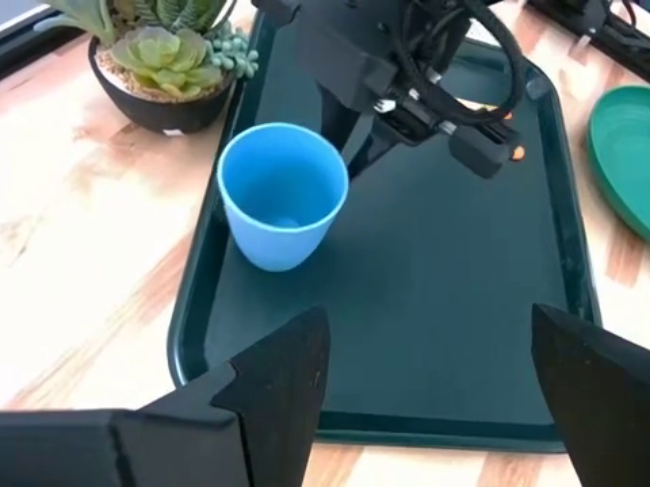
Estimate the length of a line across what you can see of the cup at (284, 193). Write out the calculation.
Actual size ≈ 8.1 cm
Edges: (224, 211), (347, 176)
Apparent size = √((347 − 224)² + (211 − 176)²) = 128 px
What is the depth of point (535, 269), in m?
0.435
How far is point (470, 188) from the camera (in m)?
0.456
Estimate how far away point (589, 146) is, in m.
0.516
